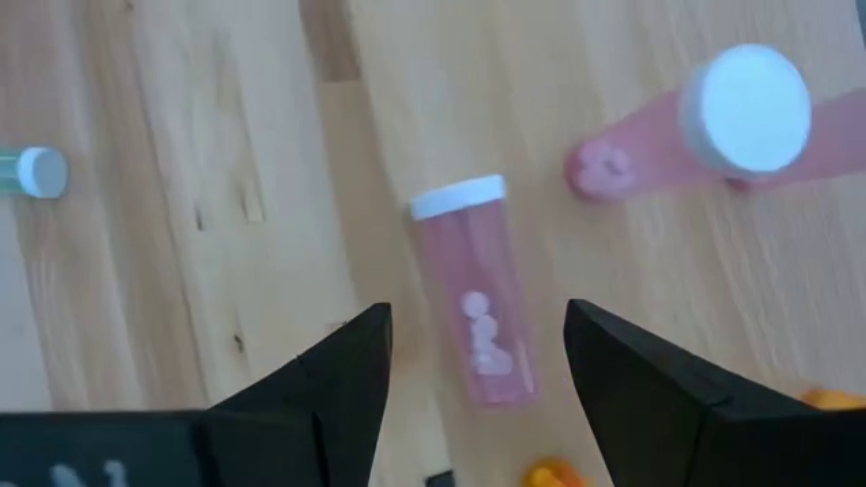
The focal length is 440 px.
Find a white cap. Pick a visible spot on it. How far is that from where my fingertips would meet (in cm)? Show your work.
Where the fingertips would meet: pixel (481, 321), depth ≈ 10.9 cm
White cap: pixel (744, 99), depth ≈ 16.3 cm
Ahead = object depth - fingertip depth = 16.3 - 10.9 = 5.4 cm
Right of the fingertips ≈ 10.5 cm
Down from the fingertips ≈ -7.4 cm
Distance = √(ahead² + right² + down²) = √(5.4² + 10.5² + (-7.4)²) = 13.9 cm
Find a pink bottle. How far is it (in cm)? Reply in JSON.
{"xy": [723, 129], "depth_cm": 16.1}
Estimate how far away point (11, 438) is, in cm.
3.7
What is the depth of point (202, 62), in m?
0.262
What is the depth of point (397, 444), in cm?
27.9
